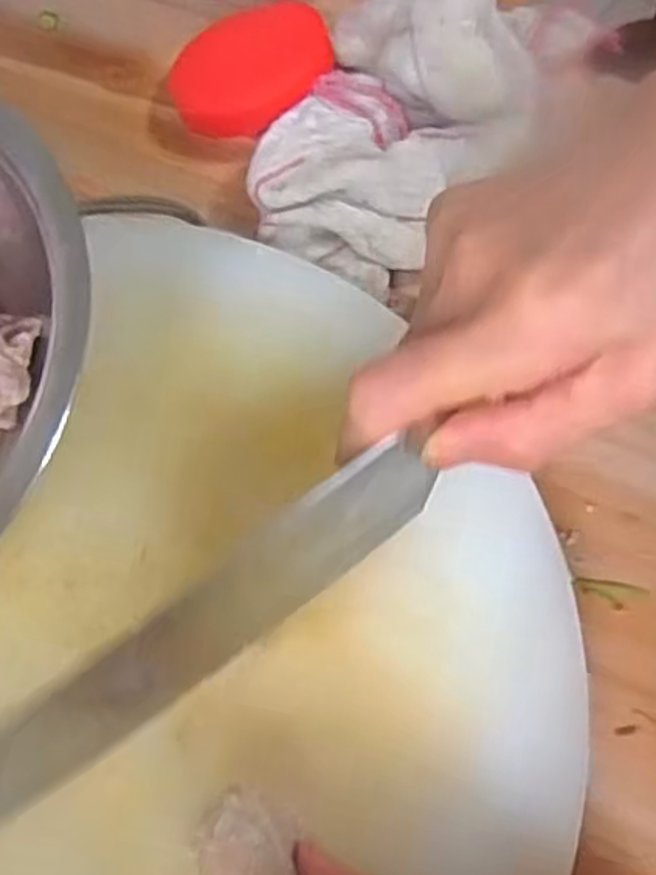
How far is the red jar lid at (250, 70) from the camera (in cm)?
45.6
